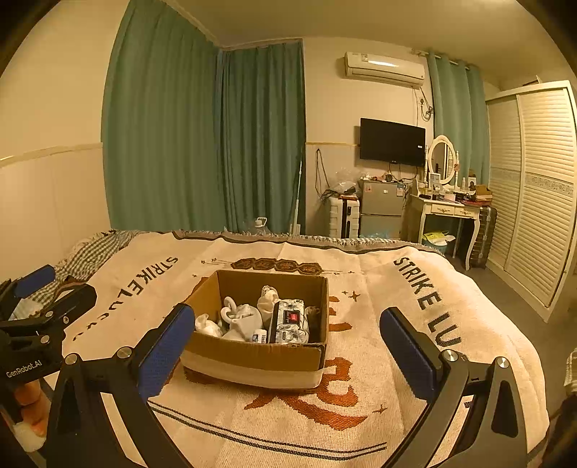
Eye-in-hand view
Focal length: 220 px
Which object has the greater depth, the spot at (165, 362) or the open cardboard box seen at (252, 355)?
the open cardboard box seen at (252, 355)
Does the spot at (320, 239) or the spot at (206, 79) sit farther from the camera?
the spot at (206, 79)
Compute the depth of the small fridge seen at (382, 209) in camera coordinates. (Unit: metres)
1.83 metres
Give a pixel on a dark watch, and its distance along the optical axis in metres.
not in the image
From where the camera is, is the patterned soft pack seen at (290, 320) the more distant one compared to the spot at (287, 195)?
no
